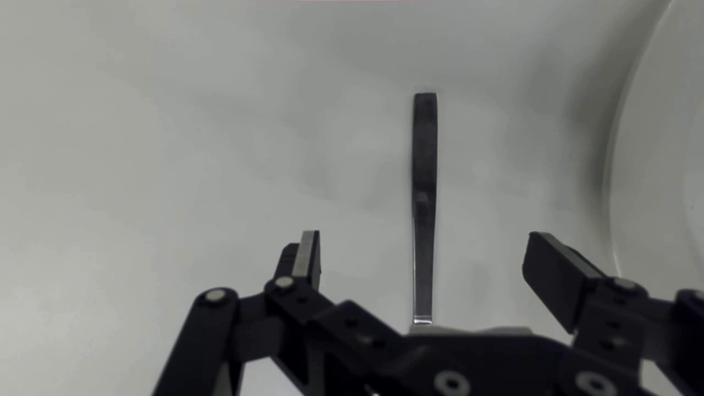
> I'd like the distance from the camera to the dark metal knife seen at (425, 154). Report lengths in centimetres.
17.8 centimetres
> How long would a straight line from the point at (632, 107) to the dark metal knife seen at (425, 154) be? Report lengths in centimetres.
9.0 centimetres
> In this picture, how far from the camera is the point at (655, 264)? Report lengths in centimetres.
18.6 centimetres
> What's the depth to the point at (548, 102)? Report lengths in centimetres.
17.4 centimetres
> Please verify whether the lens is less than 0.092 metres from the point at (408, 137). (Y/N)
N
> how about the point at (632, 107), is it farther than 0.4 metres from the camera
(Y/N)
N
